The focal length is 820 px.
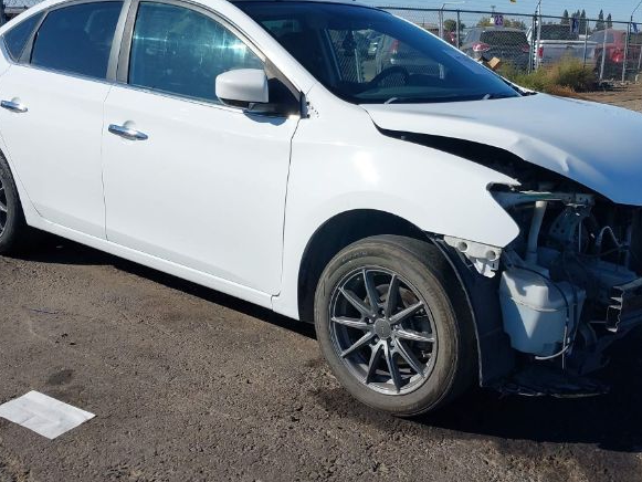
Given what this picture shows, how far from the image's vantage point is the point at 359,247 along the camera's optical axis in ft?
11.4

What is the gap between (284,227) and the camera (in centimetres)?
375

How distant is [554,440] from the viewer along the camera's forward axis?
11.1ft

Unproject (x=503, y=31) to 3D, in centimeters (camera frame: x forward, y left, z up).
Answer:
(2094, -472, 542)

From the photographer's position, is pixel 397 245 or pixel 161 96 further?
pixel 161 96

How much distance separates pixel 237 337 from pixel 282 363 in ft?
1.32

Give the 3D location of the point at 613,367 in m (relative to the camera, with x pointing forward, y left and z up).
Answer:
(4.06, -1.45, -0.63)

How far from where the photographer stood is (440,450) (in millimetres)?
3299

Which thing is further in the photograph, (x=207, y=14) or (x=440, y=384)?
(x=207, y=14)

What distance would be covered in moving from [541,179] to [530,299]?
54 cm

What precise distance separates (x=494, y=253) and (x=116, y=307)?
2.51 metres

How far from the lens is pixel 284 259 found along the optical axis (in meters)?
3.79

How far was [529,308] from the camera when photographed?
10.1 ft

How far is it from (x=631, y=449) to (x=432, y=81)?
6.85ft

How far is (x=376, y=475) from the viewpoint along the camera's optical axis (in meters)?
3.11

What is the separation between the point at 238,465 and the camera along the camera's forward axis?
10.3ft

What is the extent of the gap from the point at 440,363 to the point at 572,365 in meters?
0.53

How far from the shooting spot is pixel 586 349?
3326 mm

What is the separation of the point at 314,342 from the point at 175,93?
149 cm

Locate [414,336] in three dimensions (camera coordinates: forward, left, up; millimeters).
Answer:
(3385, -388, -393)
